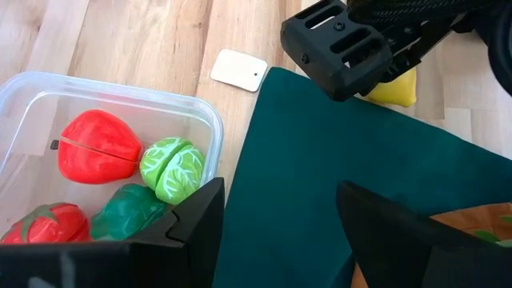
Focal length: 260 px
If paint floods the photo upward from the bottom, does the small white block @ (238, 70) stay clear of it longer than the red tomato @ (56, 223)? yes
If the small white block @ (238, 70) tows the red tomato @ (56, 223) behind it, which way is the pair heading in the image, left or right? right
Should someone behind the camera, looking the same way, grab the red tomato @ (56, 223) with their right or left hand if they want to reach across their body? right
